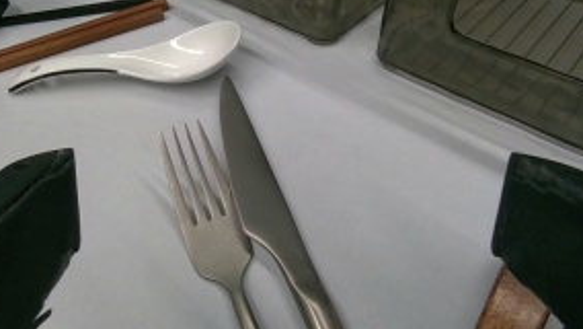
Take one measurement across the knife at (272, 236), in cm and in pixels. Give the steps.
Physical span: about 1.5 cm
Edge pixels: (260, 242), (295, 226)
Span in the image = sqrt((295 - 260)^2 + (242 - 226)^2) = 38 px
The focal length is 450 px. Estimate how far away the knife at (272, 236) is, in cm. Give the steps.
Depth = focal length * physical span / span in the image = 450 * 1.5 / 38 = 17.8 cm
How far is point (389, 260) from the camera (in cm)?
15.8
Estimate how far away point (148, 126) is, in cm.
21.9
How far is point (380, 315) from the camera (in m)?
0.145
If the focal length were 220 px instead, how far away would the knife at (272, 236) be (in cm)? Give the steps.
Depth = focal length * physical span / span in the image = 220 * 1.5 / 38 = 8.7 cm
